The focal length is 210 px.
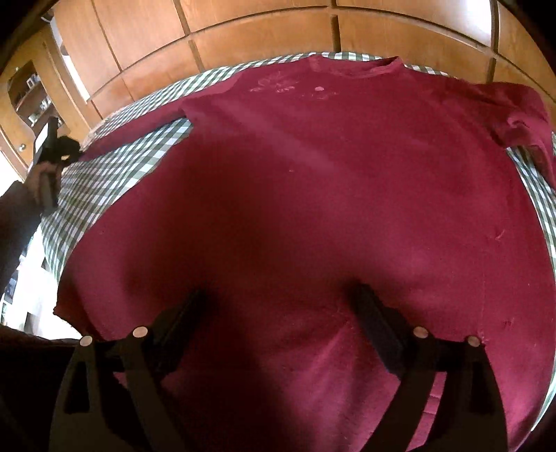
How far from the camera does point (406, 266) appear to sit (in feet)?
0.36

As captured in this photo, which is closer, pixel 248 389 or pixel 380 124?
pixel 248 389

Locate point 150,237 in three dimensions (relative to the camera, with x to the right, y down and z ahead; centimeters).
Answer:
(-10.4, 0.6, 15.3)

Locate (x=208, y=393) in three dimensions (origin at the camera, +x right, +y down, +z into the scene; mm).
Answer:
(-39, 92, 89)

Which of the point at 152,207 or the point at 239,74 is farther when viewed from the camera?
the point at 239,74

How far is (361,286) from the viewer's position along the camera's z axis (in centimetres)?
10.2

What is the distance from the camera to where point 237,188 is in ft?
0.53

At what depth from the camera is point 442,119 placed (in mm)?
161

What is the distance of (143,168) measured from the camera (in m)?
0.24

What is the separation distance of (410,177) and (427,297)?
9.1 cm

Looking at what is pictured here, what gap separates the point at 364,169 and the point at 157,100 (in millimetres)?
574

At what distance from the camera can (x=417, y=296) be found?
100 mm

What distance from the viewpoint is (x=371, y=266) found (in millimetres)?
115

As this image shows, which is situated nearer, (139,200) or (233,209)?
(233,209)

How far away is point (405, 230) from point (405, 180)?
1.75 inches

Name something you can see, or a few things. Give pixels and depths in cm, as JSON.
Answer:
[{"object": "dark red long-sleeved shirt", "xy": [312, 173], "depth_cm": 15.6}, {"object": "green-checked bedspread", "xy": [115, 167], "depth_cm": 28.1}]

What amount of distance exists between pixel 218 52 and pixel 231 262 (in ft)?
1.99

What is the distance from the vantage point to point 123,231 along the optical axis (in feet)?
0.54
